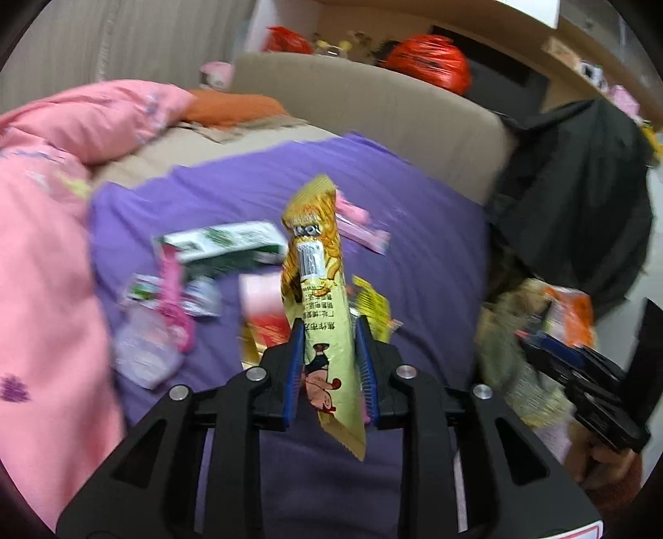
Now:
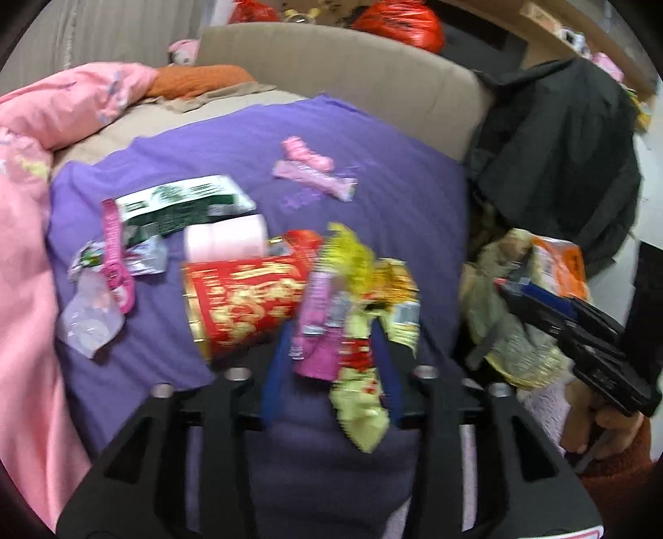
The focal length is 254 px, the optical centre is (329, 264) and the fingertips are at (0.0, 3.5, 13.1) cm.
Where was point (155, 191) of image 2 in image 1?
[206, 234]
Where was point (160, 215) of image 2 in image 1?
[212, 259]
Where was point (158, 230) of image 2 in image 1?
[209, 272]
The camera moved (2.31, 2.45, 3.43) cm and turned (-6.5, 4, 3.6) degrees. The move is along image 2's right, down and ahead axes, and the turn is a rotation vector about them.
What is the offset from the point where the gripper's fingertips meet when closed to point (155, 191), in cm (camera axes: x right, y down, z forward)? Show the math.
Match in image 1: (206, 234)
Lens distortion: too large to triangulate
Depth by eye ≈ 22.7 cm
Right of the camera ≈ -19.4 cm
Down from the camera ≈ -8.2 cm
From the fingertips = (right, down, depth) - fingertips = (-19.4, -8.2, 22.7) - (0.0, 3.5, 13.1) = (-19.4, -11.7, 9.6) cm
Would closing now pinch that exact spot? no
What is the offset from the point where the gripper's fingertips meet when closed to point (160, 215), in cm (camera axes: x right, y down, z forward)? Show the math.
Match in image 1: (212, 259)
Lens distortion: too large to triangulate
Depth by eye ≈ 21.3 cm
Right of the camera ≈ -17.1 cm
Down from the camera ≈ -5.0 cm
From the fingertips = (right, down, depth) - fingertips = (-17.1, -5.0, 21.3) - (0.0, 3.5, 13.1) = (-17.1, -8.5, 8.2) cm
Would closing now pinch that exact spot? no
